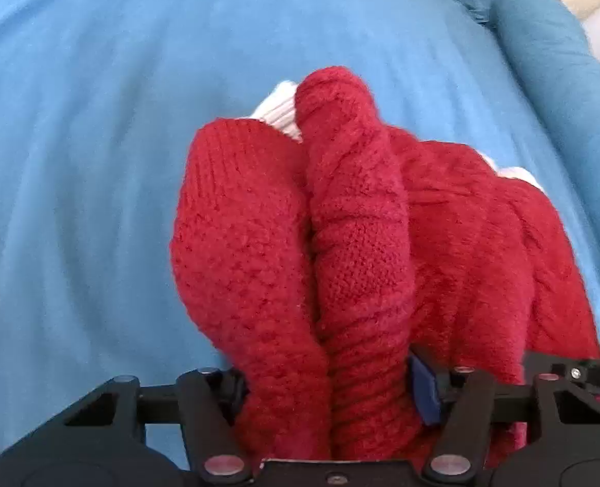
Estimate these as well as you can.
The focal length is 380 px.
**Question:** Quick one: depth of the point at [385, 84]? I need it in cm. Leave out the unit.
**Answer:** 37.0

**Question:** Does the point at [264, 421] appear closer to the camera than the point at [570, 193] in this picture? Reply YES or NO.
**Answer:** YES.

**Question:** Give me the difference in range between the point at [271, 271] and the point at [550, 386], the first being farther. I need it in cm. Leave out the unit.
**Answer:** 3.0

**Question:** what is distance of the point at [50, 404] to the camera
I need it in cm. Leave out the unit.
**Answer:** 12.6

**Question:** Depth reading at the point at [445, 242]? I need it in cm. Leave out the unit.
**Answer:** 13.8

